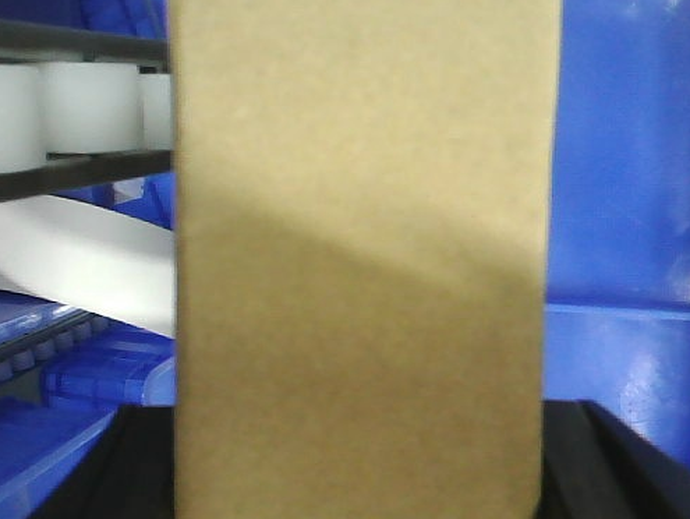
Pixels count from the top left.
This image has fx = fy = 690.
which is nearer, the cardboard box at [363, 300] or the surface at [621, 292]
The cardboard box at [363, 300].
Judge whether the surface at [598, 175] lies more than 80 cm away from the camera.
No.
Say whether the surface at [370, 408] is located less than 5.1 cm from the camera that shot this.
No.
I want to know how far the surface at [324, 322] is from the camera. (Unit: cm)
About 9 cm.
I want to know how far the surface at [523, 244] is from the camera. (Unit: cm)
About 9 cm.
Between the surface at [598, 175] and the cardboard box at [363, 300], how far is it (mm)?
About 278 mm.
